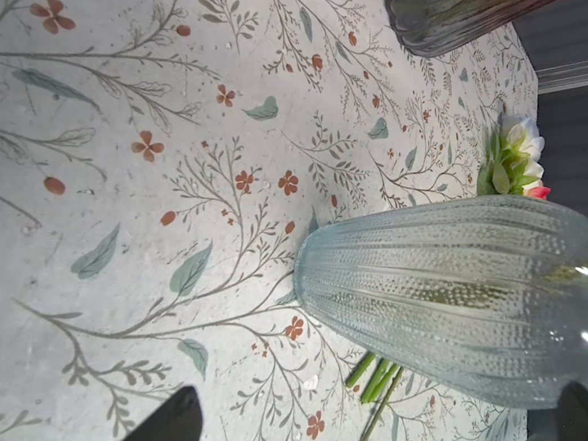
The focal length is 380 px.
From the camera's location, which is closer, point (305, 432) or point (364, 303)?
point (364, 303)

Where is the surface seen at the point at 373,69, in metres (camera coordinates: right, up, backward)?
(0.076, 0.132, -0.339)

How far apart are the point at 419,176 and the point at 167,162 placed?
0.269 meters

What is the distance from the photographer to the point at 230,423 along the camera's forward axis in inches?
9.79

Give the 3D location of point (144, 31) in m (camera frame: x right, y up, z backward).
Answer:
(-0.074, 0.092, -0.210)

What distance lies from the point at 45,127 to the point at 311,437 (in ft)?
0.806

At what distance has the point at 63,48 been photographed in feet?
0.619

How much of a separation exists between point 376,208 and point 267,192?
12.4 centimetres

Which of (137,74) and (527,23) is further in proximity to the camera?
(527,23)

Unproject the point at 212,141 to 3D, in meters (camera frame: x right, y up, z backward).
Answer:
(-0.045, 0.044, -0.236)

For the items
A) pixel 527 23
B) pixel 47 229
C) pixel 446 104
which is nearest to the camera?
pixel 47 229

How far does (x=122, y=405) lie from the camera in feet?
0.691

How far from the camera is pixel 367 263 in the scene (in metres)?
0.215

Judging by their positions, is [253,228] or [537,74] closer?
[253,228]

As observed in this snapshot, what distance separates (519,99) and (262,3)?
60.5 cm

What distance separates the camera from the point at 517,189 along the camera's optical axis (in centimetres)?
52.9

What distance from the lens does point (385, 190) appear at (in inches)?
13.90

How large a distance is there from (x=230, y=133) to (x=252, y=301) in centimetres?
10.0

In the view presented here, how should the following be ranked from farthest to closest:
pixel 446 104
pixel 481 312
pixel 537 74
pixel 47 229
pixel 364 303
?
pixel 537 74
pixel 446 104
pixel 364 303
pixel 47 229
pixel 481 312

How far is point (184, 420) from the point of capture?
9.7cm

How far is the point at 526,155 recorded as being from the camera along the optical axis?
0.535 m

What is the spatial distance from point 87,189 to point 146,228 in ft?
0.100

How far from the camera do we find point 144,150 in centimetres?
21.2
